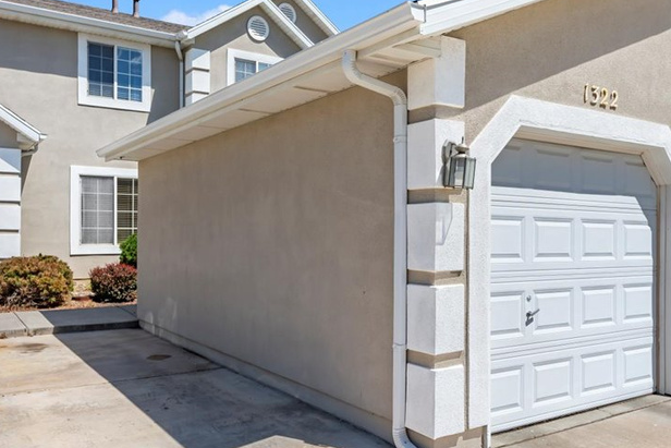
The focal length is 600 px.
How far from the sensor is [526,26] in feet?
15.9

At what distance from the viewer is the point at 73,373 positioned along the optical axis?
6.72 m

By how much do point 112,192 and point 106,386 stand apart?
27.7ft

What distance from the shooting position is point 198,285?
7.84 m

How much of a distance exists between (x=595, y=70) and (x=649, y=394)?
3274mm

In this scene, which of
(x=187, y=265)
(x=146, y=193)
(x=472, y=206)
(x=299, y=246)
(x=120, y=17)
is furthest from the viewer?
(x=120, y=17)

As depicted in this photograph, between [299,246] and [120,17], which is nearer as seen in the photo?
[299,246]

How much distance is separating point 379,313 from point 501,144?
1.61m

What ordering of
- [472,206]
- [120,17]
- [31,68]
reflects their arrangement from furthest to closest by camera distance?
1. [120,17]
2. [31,68]
3. [472,206]

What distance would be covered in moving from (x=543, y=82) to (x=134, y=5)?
16.0m

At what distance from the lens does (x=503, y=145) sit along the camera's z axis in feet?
15.3

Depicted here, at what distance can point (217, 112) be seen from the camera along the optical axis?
248 inches

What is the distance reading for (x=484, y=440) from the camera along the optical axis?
4537 millimetres

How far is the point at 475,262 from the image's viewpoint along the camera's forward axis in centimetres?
448

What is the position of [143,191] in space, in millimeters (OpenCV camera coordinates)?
(-3196, -537, 9911)

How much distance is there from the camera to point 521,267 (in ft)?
16.4

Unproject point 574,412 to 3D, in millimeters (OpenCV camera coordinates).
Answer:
(2139, 1691, 5379)

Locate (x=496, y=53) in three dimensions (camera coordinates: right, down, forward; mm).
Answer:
(1227, -1297, 4660)

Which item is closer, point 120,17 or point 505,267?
point 505,267

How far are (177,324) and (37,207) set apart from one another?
632 cm

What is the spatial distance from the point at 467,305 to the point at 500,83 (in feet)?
5.67

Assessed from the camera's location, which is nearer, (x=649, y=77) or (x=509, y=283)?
(x=509, y=283)

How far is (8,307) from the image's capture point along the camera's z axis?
10.6m
